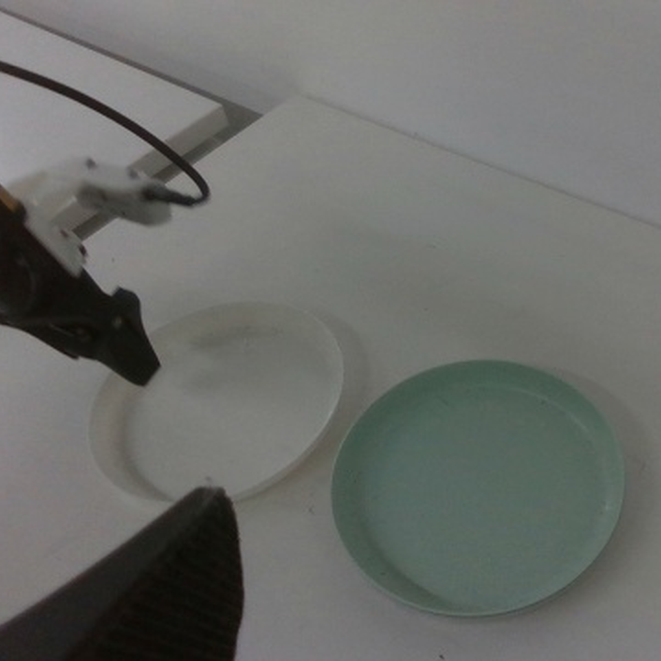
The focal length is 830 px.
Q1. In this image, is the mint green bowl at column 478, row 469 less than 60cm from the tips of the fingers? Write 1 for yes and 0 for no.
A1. 1

